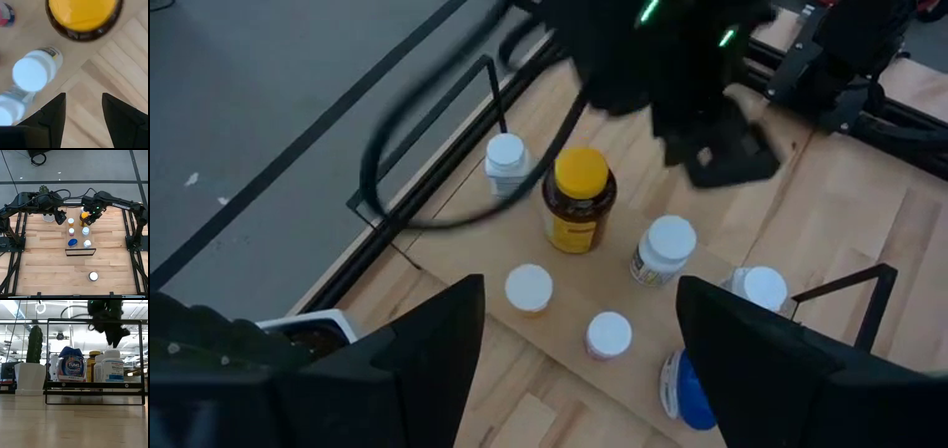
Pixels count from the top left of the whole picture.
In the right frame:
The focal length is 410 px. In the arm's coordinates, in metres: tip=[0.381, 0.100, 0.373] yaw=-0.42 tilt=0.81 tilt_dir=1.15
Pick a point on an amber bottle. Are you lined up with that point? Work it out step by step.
Amber bottle: pixel (579, 201)
Going straight down, the gripper lands at: (564, 394)
Error right in the picture ≈ 0.012 m
Error up in the picture ≈ 0.149 m
Picture right, in the arm's axes = (cos(yaw), sin(yaw)) = (cos(-0.42), sin(-0.42)) = (0.913, -0.408)
Picture up, in the arm's axes = (-sin(yaw), cos(yaw)) = (0.408, 0.913)
Move = error right * picture right + error up * picture up = 0.012 * (0.913, -0.408) + 0.149 * (0.408, 0.913) = (0.072, 0.131) m
Target = tip + move = (0.381, 0.100) + (0.072, 0.131) = (0.453, 0.231) m
Distance to move = sqrt(0.072^2 + 0.131^2) = 0.149 m
Lined up (within 0.02 m)? 0.149 >= 0.02, so no
